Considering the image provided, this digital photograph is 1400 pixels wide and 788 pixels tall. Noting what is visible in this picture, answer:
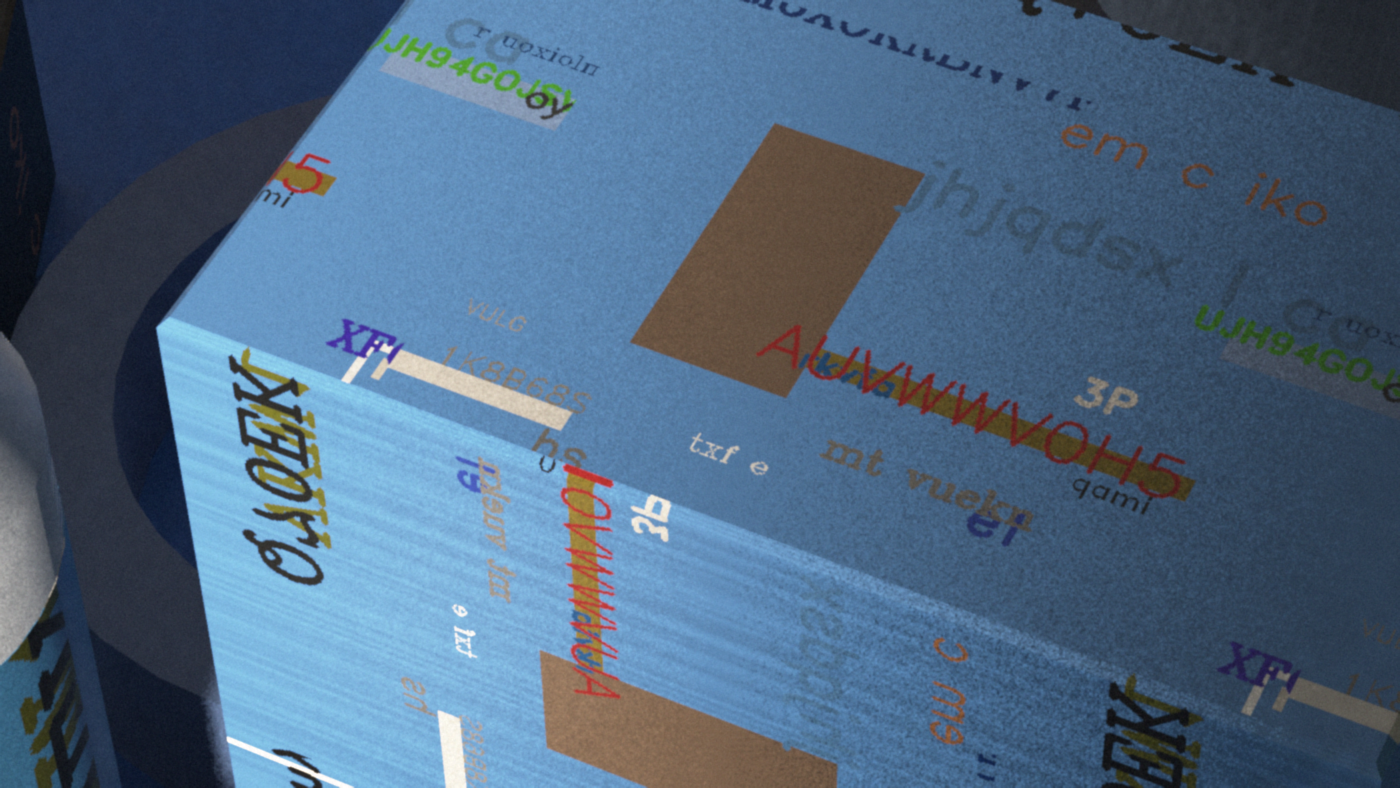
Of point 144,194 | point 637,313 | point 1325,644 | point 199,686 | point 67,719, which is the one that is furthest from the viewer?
point 144,194

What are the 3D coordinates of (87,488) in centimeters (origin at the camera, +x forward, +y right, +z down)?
(49.6, -7.3, 1.1)

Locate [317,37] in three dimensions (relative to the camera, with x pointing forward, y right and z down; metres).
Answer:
(0.580, -0.053, -0.050)

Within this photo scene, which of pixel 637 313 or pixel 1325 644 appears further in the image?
pixel 637 313

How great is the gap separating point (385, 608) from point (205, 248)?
0.639ft

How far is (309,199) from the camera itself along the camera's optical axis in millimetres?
329

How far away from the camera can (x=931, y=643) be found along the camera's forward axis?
0.304 m

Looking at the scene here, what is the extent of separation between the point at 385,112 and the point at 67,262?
193 millimetres

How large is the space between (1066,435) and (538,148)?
5.1 cm

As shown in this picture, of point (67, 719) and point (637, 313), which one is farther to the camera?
point (67, 719)

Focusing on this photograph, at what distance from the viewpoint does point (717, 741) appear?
327 mm

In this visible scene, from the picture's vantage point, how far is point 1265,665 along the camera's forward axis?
297mm

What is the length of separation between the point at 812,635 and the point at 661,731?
24 millimetres

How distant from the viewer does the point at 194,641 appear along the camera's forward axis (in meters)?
0.481

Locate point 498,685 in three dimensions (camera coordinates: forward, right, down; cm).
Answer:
(33.6, -1.6, 2.4)

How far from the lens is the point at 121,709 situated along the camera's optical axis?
49.1 centimetres

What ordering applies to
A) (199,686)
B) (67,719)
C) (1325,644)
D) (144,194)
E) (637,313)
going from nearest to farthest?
(1325,644) < (637,313) < (67,719) < (199,686) < (144,194)

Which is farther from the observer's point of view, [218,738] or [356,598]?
[218,738]

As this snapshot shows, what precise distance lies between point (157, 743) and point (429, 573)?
16.9cm

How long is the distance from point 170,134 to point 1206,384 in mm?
279

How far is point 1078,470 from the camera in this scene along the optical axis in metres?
0.309

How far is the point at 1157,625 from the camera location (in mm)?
300

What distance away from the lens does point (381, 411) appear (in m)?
0.315
